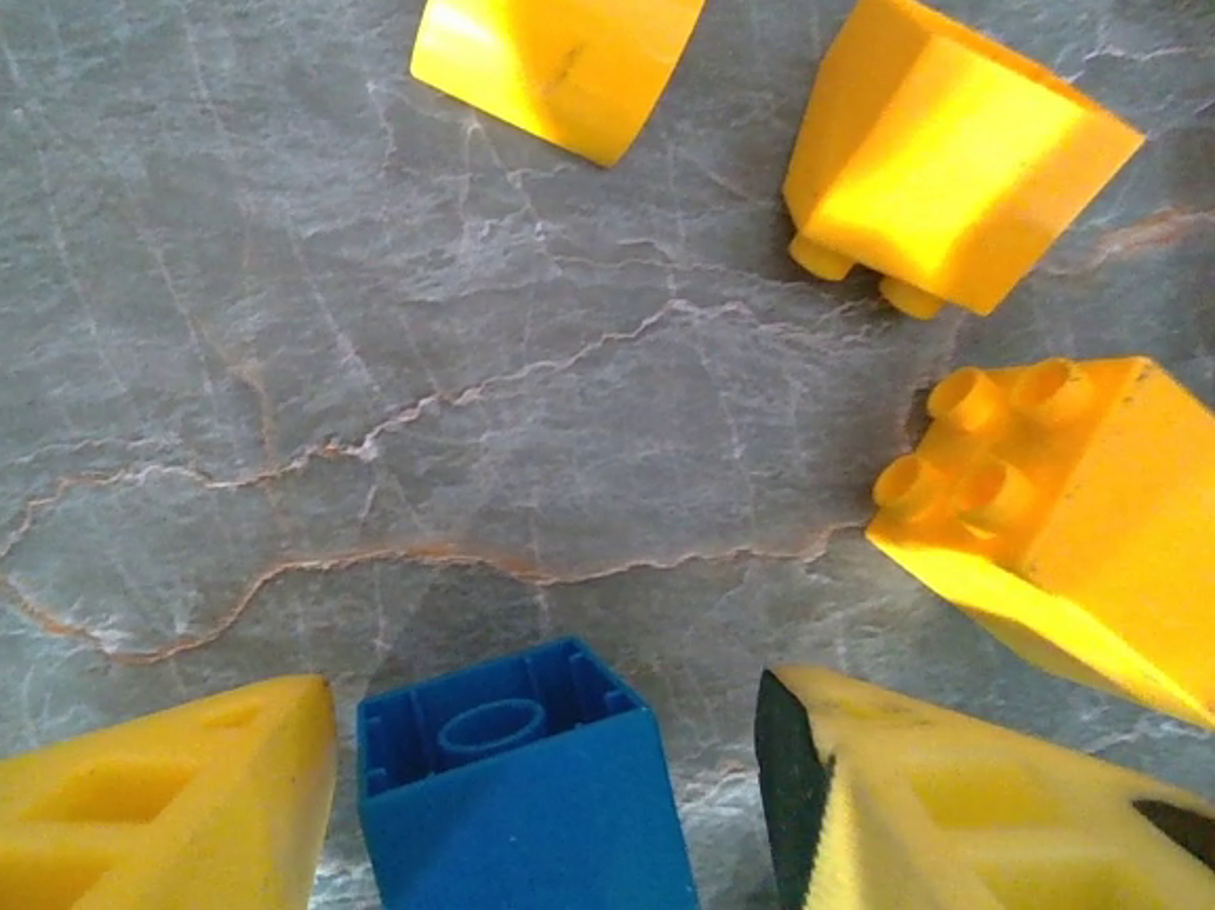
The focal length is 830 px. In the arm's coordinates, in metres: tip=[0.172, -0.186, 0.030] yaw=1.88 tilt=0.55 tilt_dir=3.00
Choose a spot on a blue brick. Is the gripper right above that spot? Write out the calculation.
Blue brick: pixel (510, 795)
Spot straight below the gripper: (541, 713)
Gap right in the picture ~ -0.004 m
Gap up in the picture ~ -0.007 m
Picture right, in the arm's axes = (cos(yaw), sin(yaw)) = (cos(1.88), sin(1.88)) = (-0.304, 0.953)
Picture up, in the arm's axes = (-sin(yaw), cos(yaw)) = (-0.953, -0.304)
Move = gap right * picture right + gap up * picture up = -0.004 * (-0.304, 0.953) + (-0.007) * (-0.953, -0.304) = (0.008, -0.002) m
New position = tip + move = (0.172, -0.186) + (0.008, -0.002) = (0.180, -0.188) m
Length of the move = sqrt(0.008**2 + (-0.002)**2) = 0.008 m
Lined up (within 0.02 m)? 0.008 < 0.02, so yes
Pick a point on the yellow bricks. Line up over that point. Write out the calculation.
Yellow bricks: pixel (963, 142)
Spot straight below the gripper: (541, 713)
Gap right in the picture ~ 0.053 m
Gap up in the picture ~ 0.067 m
Picture right, in the arm's axes = (cos(yaw), sin(yaw)) = (cos(1.88), sin(1.88)) = (-0.304, 0.953)
Picture up, in the arm's axes = (-sin(yaw), cos(yaw)) = (-0.953, -0.304)
Move = gap right * picture right + gap up * picture up = 0.053 * (-0.304, 0.953) + 0.067 * (-0.953, -0.304) = (-0.080, 0.030) m
New position = tip + move = (0.172, -0.186) + (-0.080, 0.030) = (0.092, -0.156) m
Length of the move = sqrt((-0.080)**2 + 0.030**2) = 0.085 m
Lined up before the move (within 0.02 m)? 0.085 >= 0.02, so no
